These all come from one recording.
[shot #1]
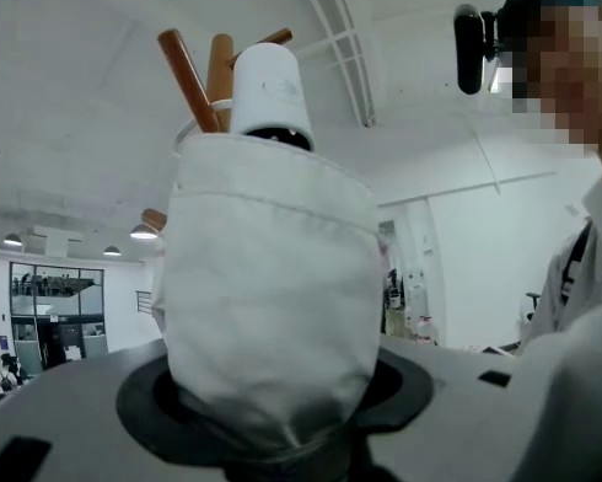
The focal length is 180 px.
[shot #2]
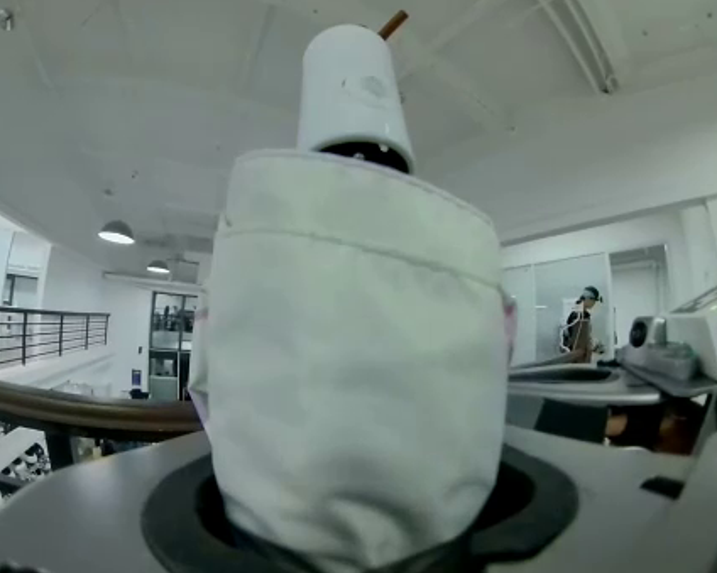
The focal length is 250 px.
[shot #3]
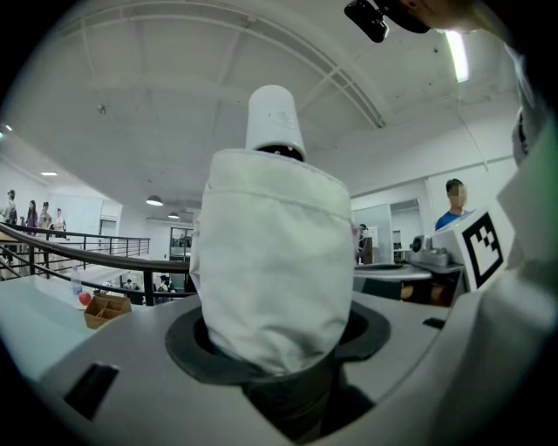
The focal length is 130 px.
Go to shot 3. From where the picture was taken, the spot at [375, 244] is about 3.80 metres away.
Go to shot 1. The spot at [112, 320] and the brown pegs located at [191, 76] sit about 7.74 metres from each other.
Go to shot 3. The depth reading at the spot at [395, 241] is 4.16 metres.
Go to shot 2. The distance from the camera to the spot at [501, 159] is 2.79 metres.
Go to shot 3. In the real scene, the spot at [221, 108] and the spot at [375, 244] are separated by 5.59 metres, point to point.
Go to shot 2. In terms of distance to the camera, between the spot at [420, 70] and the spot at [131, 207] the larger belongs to the spot at [131, 207].
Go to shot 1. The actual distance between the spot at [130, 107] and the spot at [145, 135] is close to 0.54 metres.
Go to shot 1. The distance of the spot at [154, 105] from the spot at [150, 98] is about 0.11 metres.
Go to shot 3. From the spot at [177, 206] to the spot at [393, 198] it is 8.43 metres.
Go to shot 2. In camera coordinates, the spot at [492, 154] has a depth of 2.88 metres.
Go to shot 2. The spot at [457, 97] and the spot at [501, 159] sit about 0.95 metres from each other.
